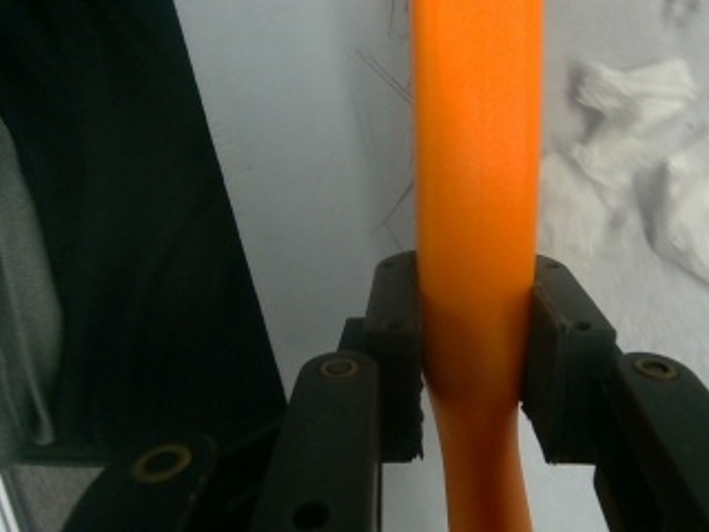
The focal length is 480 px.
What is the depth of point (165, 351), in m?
0.245
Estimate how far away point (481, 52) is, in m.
0.077
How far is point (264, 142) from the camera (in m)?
0.162
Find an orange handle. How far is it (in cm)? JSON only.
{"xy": [479, 36], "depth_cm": 7.6}
